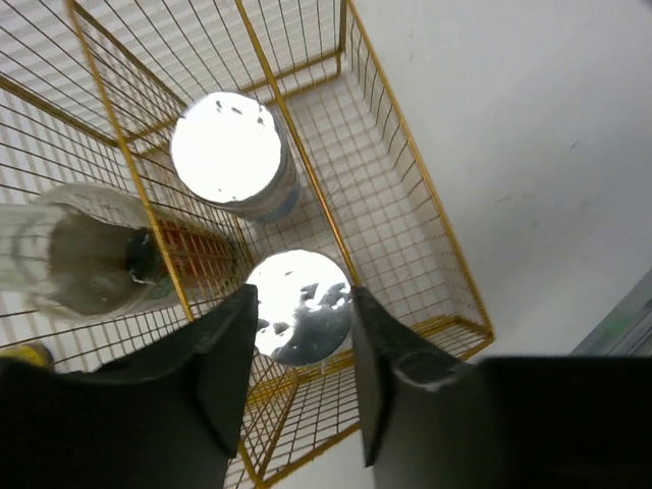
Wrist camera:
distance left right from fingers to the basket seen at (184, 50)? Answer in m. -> Roughly 0.129 m left.
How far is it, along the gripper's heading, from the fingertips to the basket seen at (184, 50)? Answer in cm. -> Around 31.7 cm to go.
